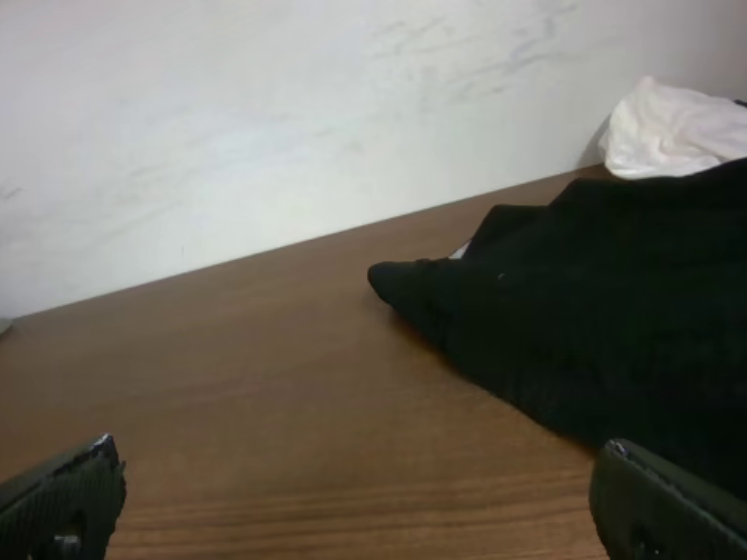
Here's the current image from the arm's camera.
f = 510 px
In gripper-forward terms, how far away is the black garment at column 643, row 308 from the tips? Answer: 22.6 cm
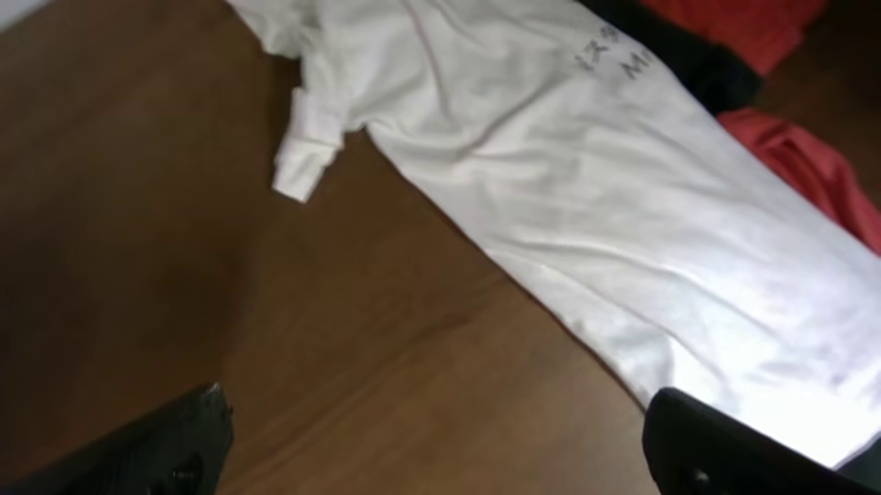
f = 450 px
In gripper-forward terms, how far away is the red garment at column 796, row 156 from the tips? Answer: 23.8 cm
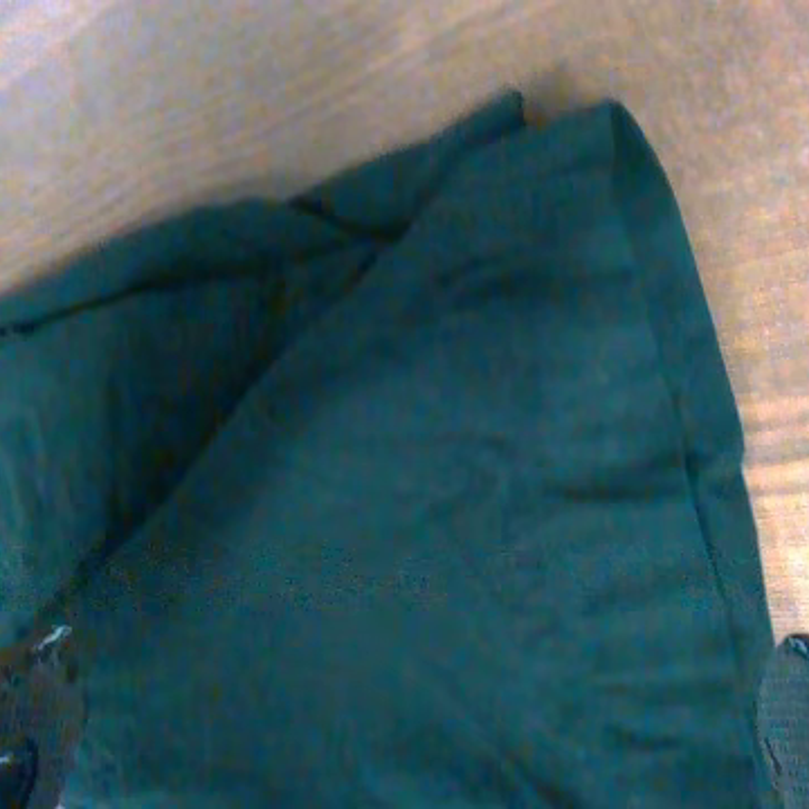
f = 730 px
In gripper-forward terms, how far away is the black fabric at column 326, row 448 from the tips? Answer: 17.8 cm
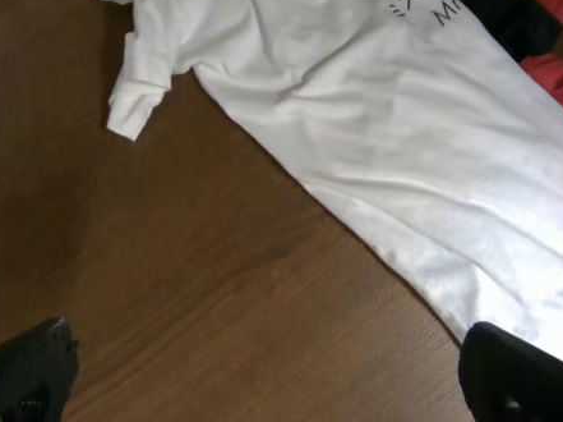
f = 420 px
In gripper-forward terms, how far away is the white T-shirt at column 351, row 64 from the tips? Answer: 24.8 cm
